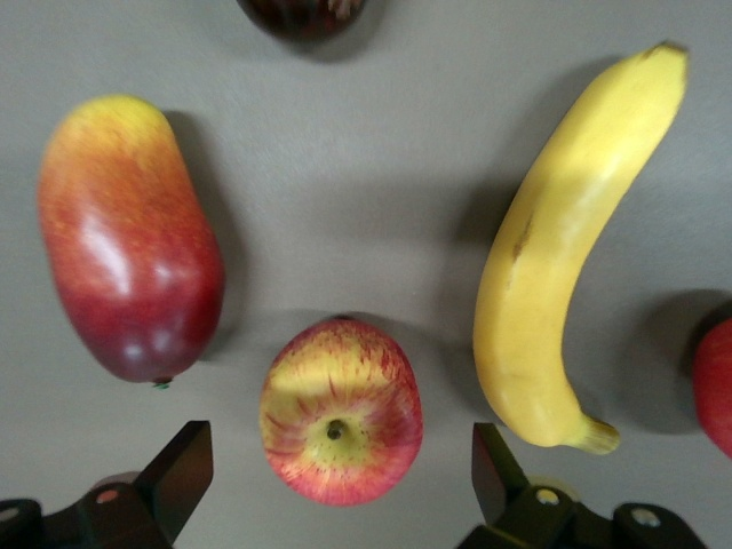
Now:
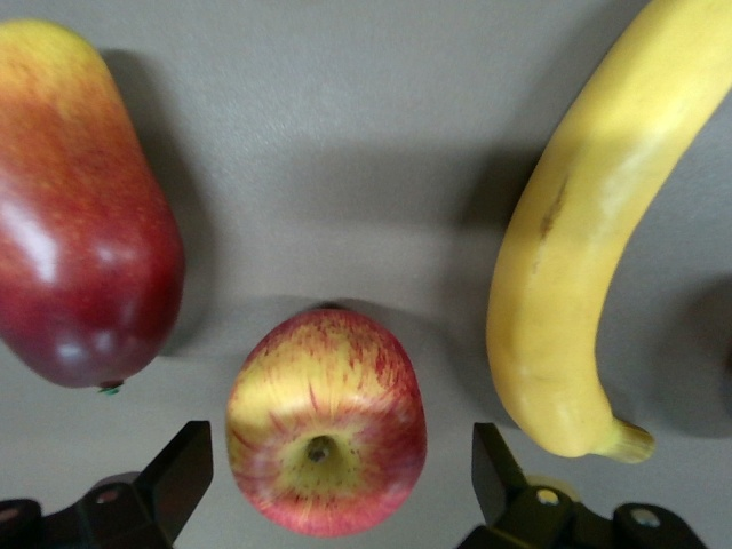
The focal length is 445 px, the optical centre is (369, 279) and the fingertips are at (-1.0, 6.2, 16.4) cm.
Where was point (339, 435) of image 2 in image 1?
[352, 418]
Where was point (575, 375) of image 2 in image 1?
[545, 374]
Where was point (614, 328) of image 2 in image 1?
[582, 338]
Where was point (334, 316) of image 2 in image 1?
[347, 325]
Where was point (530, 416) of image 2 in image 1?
[509, 410]
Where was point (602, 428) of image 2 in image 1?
[571, 421]
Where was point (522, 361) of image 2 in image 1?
[501, 362]
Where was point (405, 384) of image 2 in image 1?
[405, 379]
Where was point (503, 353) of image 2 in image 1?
[486, 356]
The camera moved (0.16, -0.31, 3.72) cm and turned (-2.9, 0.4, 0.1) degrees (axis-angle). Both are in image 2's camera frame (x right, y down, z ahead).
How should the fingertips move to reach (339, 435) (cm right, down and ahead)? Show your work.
In image 1: (352, 418)
Lens distortion: small
Corrected for the turn = (352, 418) rotated by (2.9, -0.4, -0.1) degrees = (349, 394)
Disparity in y = 394 - 435 = -41 px
Pixels from centre = 394 - 279 = 115 px
Depth = (focal length * move down - pixels from centre * move ahead) / disparity = (445 * (-0.31) - 115 * 3.72) / (-41) = (-137.95 - 427.8) / (-41) = -565.75 / (-41) = 13.8 cm
Right of the camera = (x - centre x) * depth / focal length = (339 - 369) * 13.8 / 445 = -0.9 cm
Down from the camera = (y - centre y) * depth / focal length = (435 - 279) * 13.8 / 445 = 4.8 cm
From the fingertips = (right, down, depth) - fingertips = (-0.9, 4.8, 13.8) - (-1.0, 6.2, 16.4) = (0.1, -1.4, -2.6) cm
Is that point where the fingertips would close? maybe
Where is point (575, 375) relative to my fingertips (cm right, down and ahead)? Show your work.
In image 1: (545, 374)
Lens distortion: small
Corrected for the turn = (545, 374) rotated by (2.9, -0.4, -0.1) degrees = (540, 350)
Disparity in x = 540 - 575 = -35 px
Pixels from centre = 540 - 369 = 171 px
Depth = (focal length * move right - pixels from centre * move ahead) / disparity = (445 * 0.16 - 171 * 3.72) / (-35) = (71.2 - 636.12) / (-35) = -564.92 / (-35) = 16.1 cm
Right of the camera = (x - centre x) * depth / focal length = (575 - 369) * 16.1 / 445 = 7.5 cm
Down from the camera = (y - centre y) * depth / focal length = (375 - 279) * 16.1 / 445 = 3.5 cm
From the fingertips = (right, down, depth) - fingertips = (7.5, 3.5, 16.1) - (-1.0, 6.2, 16.4) = (8.5, -2.7, -0.3) cm
Is that point where the fingertips would close? no
